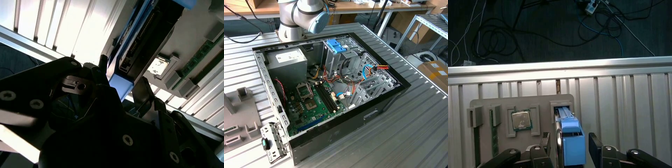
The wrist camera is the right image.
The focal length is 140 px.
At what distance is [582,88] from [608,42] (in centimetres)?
101.0

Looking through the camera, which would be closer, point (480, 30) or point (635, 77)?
point (635, 77)

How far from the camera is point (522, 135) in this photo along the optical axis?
10.74 inches

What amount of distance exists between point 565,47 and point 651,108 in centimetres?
92.3

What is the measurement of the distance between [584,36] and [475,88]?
3.381ft

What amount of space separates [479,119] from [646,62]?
1.182 ft

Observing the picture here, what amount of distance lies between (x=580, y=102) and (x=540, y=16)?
1049mm

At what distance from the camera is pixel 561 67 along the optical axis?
0.290m

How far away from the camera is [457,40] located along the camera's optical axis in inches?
43.18

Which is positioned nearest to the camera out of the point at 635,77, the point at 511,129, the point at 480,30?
the point at 511,129

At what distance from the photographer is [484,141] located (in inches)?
10.61

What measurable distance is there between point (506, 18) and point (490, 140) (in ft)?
3.627

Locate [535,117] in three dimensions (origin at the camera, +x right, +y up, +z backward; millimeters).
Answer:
(-46, -62, -267)

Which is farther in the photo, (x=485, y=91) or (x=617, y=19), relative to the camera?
(x=617, y=19)

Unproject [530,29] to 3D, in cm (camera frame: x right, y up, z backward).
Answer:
(-23.9, 45.8, -111.8)

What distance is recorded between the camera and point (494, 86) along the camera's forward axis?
0.282 m

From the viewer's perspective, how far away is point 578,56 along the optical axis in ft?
3.733

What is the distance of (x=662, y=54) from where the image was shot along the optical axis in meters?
1.178

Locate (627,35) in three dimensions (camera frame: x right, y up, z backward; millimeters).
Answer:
(572, 423, -1165)

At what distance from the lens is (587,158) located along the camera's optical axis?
28.8 centimetres

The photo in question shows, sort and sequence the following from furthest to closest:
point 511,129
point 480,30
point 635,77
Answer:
point 480,30 > point 635,77 > point 511,129

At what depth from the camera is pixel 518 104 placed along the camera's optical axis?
27.3 cm

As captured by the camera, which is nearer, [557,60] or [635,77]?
[635,77]
